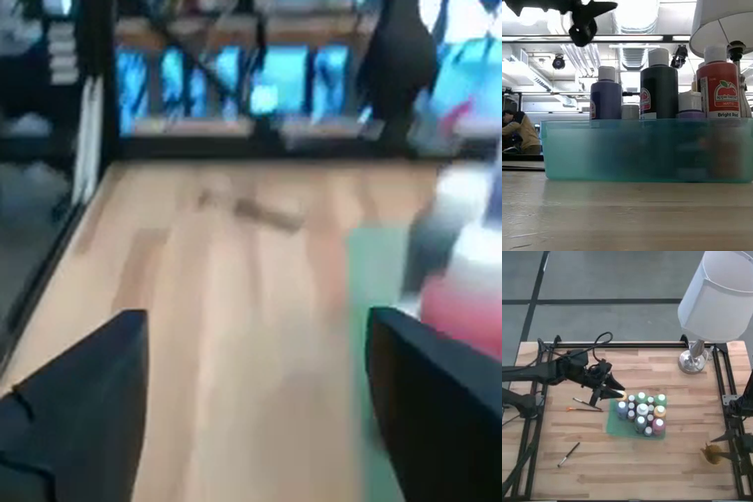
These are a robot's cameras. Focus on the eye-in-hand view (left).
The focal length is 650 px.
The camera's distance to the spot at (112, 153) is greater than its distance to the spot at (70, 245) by 17.9 centimetres.
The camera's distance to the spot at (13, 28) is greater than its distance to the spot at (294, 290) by 143.8 centimetres.
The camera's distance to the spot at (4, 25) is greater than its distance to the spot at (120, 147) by 116.3 centimetres.
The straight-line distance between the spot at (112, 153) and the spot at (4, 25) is 144.7 centimetres.
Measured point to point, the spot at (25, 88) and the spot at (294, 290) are 187.7 centimetres apart.
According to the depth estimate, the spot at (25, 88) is 214.8 centimetres from the camera.
